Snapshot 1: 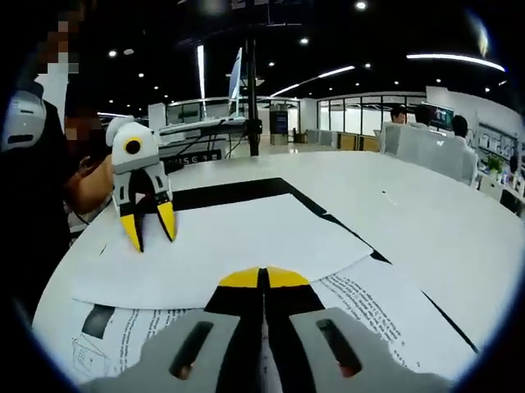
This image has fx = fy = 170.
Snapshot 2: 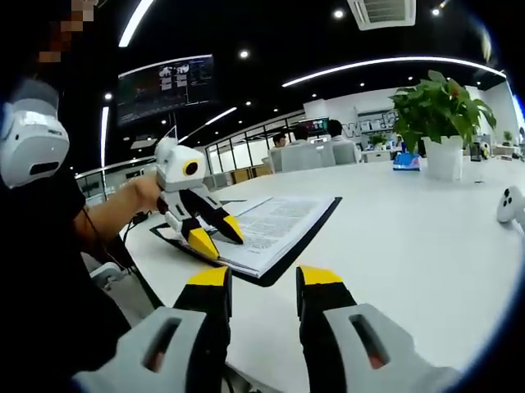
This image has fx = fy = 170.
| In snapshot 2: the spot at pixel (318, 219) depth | 300mm |
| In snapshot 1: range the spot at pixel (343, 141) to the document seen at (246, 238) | 6120mm |
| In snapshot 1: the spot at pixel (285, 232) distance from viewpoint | 190mm |
